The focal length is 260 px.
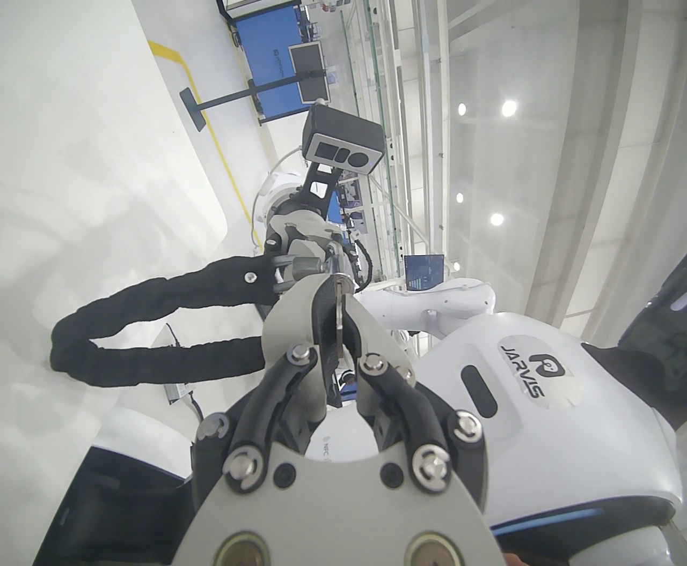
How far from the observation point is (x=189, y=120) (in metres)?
2.07

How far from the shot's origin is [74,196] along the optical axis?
0.26 metres

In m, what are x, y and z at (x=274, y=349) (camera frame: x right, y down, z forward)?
(-0.025, 0.021, 0.098)

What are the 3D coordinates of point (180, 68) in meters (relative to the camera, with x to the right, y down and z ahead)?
(-1.367, -1.936, 2.034)

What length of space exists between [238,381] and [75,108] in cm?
194.1

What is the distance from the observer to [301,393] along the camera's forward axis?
0.09m

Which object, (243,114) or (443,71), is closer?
(243,114)

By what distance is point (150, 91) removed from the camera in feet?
1.39

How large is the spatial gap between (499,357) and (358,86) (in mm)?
6313

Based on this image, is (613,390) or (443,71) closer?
(613,390)

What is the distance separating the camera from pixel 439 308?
0.52 meters

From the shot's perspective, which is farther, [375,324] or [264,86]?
[264,86]

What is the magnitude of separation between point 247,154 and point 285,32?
1959mm

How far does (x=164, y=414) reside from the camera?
1.20 metres

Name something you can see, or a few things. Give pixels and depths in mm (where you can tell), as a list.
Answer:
- flat metal key [340,322]: 114 mm
- black sleeved cable [162,292]

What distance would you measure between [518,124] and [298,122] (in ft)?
11.06

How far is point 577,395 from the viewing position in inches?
9.61

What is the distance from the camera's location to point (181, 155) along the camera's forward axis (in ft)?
1.60
